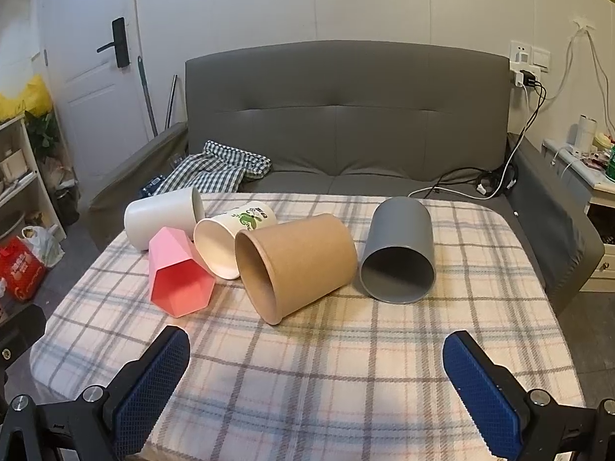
Determine the length of the grey cup at <396, 268>. Answer in a sentence.

Taking its longest dimension, the grey cup at <396, 268> measures about 111mm.

Does the brown paper cup at <291, 263> measure wider than 56mm across?

yes

Not the pixel distance, the real one: how far is the pink hexagonal cup at <182, 281> from the plaid cloth at <228, 160>? Answer in a sentence.

Measured point to point, the pink hexagonal cup at <182, 281> and the plaid cloth at <228, 160> are 810mm apart.

Find the true width of the grey cup at <396, 268>. Answer in a sentence.

The grey cup at <396, 268> measures 63mm across.

